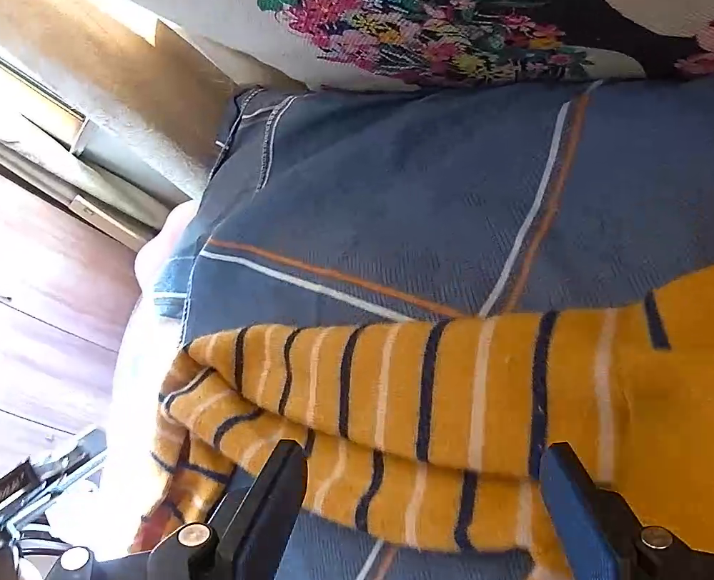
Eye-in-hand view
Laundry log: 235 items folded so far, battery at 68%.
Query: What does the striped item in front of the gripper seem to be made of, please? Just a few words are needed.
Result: Soft knitted fabric
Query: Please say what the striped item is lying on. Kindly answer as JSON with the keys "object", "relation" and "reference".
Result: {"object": "striped item", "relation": "on", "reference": "bedding with crossing lines"}
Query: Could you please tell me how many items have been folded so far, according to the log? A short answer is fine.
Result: 235 items
Query: Is the surface at (162,129) more in the foreground than the surface at (336,521)? Answer yes or no.
Result: no
Query: Can you tell how far the surface at (494,437) is from the camera? Tell me briefly.
Result: Roughly 0.135 meters from the viewpoint.
Query: Quick one: depth of the bedspread at (429,198)? Tell me briefly.
Result: It's 0.202 meters away.
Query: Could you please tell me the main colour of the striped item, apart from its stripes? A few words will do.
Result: Mustard yellow
